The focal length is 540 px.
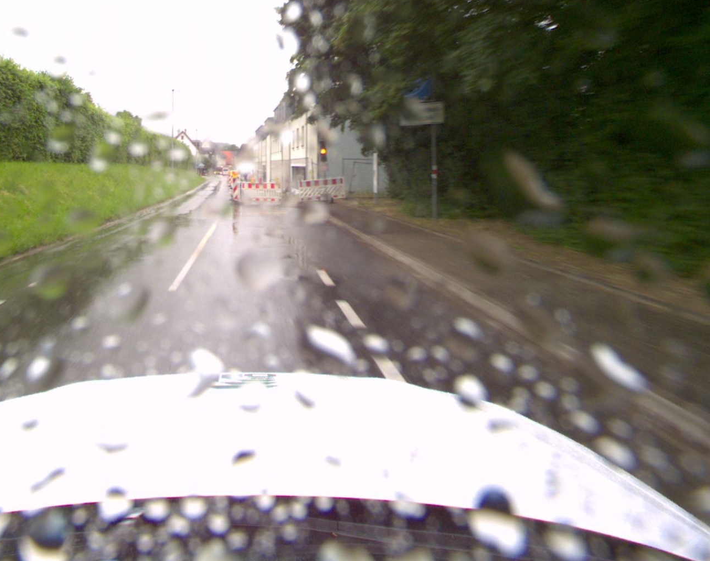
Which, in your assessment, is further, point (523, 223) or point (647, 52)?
point (523, 223)

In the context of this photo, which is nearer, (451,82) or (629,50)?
(629,50)

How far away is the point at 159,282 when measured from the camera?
721cm

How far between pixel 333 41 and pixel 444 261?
3.92m

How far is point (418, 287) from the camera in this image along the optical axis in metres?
7.35

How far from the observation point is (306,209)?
806 inches

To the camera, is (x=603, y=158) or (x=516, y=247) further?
(x=516, y=247)

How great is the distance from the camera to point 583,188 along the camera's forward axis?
939 centimetres

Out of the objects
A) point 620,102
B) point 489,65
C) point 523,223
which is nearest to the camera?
point 489,65

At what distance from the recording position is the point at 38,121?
62.2 ft

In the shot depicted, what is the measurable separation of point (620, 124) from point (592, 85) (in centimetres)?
90

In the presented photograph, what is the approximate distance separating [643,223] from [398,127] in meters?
8.71

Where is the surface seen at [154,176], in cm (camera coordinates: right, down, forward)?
(-1395, -683, 3483)

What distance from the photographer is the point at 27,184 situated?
13319 mm

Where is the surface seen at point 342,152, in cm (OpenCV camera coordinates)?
(-94, -781, 3327)

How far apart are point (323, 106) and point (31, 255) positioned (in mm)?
15508

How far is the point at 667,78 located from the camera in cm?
678

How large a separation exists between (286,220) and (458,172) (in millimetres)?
11330

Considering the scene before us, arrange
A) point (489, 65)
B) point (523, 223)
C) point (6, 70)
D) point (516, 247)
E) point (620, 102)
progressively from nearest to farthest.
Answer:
point (489, 65) < point (620, 102) < point (516, 247) < point (523, 223) < point (6, 70)

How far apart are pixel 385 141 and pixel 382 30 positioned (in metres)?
9.14

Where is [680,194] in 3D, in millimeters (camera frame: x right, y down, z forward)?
(3771, -1119, 7528)

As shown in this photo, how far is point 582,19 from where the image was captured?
7.11 meters

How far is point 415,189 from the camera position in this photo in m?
16.8
